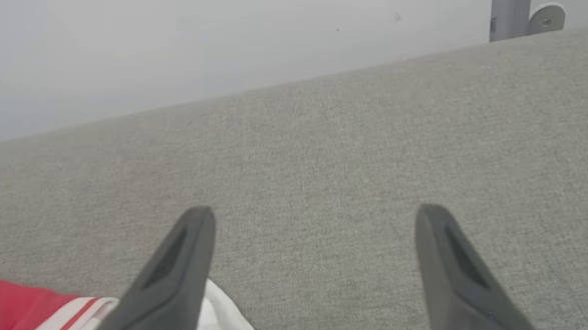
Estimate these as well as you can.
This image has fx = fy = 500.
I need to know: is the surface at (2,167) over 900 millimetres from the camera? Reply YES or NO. NO
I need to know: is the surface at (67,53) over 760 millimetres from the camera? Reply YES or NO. NO
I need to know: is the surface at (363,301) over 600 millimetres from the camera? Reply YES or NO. NO
